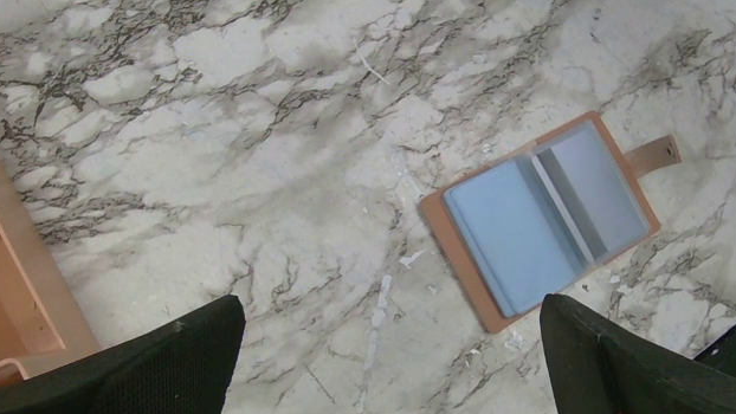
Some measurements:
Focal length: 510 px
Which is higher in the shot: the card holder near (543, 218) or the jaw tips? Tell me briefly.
The card holder near (543, 218) is higher in the shot.

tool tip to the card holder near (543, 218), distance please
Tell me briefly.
Looks like 232 mm.

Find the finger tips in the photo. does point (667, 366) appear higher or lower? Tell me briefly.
In the photo, point (667, 366) appears lower than the finger tips.

